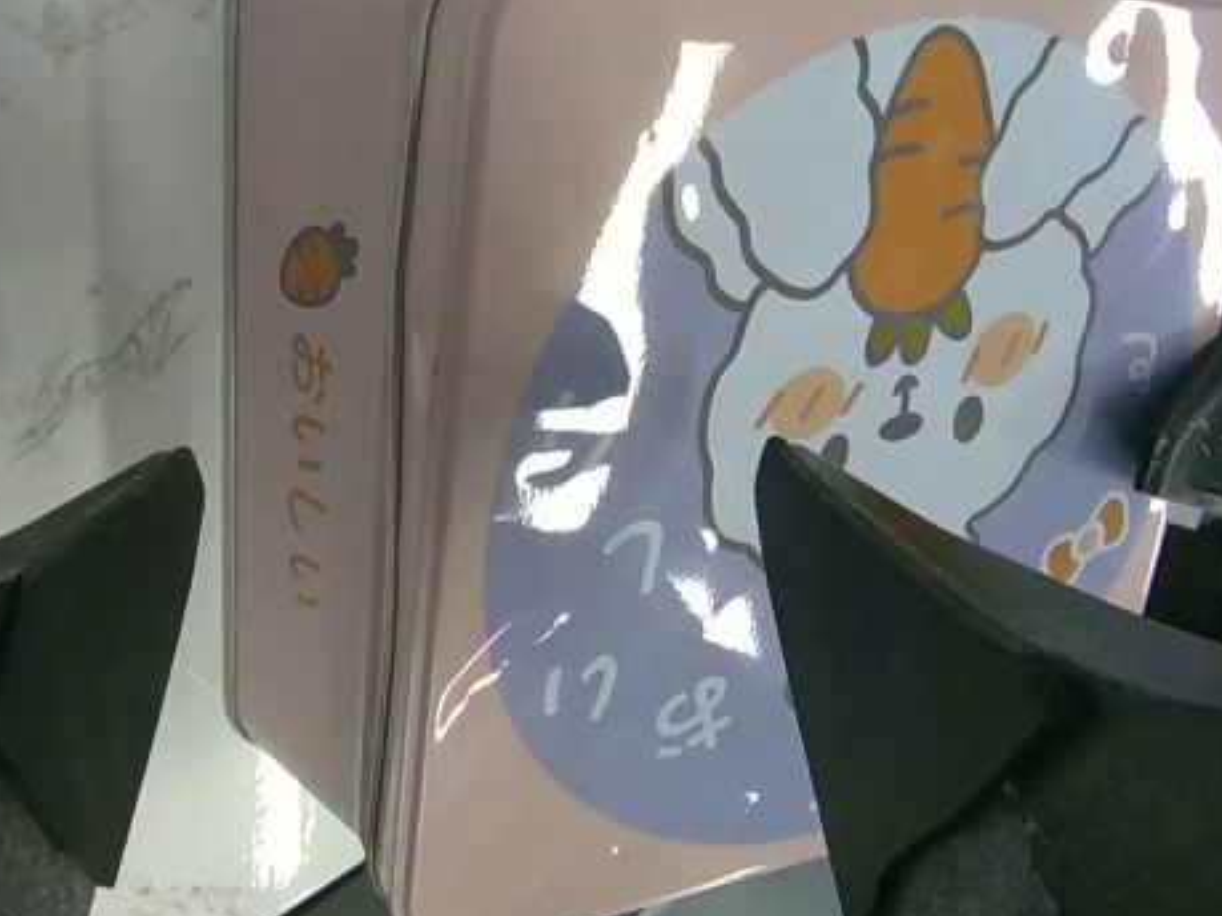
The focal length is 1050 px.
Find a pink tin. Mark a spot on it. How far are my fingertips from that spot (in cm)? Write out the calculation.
Where the fingertips would meet: at (471, 467), depth ~ 14.9 cm
Pink tin: at (618, 193), depth ~ 13.8 cm
Forward = object depth - fingertip depth = 13.8 - 14.9 = -1.1 cm
Right of the fingertips ~ 2.0 cm
Down from the fingertips ~ -3.8 cm
Distance = sqrt(forward**2 + right**2 + down**2) = sqrt((-1.1)**2 + 2.0**2 + (-3.8)**2) = 4.4 cm
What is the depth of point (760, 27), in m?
0.140
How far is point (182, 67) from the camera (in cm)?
17.3
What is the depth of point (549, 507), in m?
0.150
